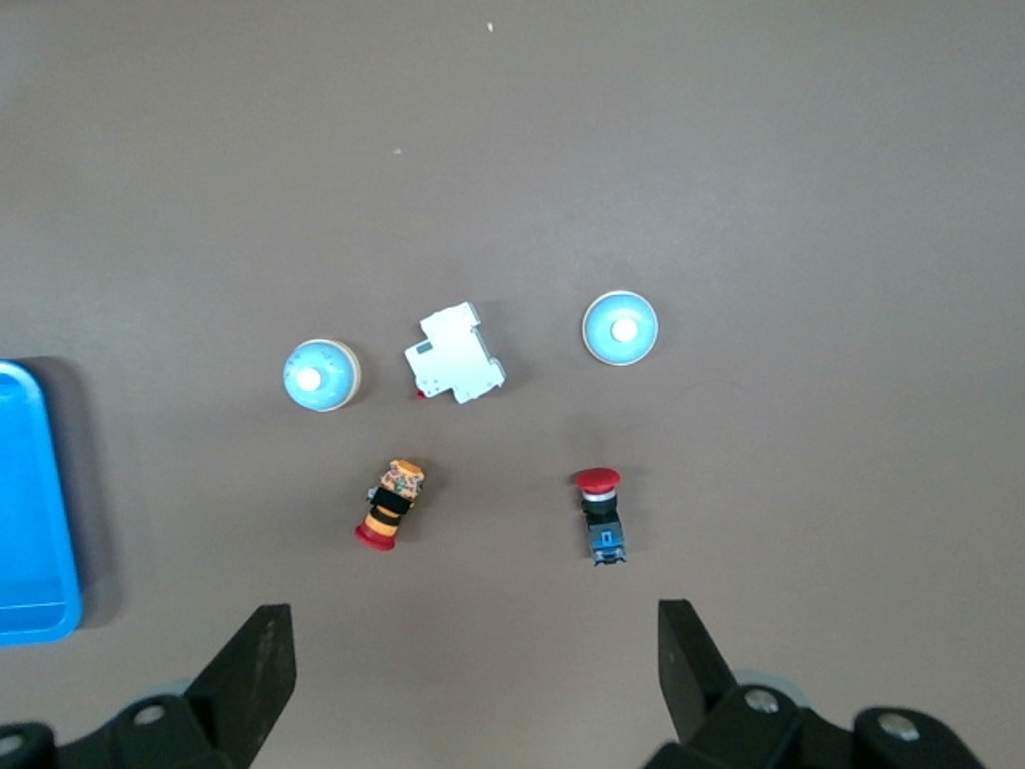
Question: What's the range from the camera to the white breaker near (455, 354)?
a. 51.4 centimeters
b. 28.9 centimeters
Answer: a

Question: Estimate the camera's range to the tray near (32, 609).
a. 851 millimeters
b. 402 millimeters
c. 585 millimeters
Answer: c

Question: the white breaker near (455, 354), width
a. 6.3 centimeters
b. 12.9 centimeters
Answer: a

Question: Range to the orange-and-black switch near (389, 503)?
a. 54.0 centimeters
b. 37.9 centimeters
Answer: a

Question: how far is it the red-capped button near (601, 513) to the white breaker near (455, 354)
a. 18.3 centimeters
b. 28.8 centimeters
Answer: a

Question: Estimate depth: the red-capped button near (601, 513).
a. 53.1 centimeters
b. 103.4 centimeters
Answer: a

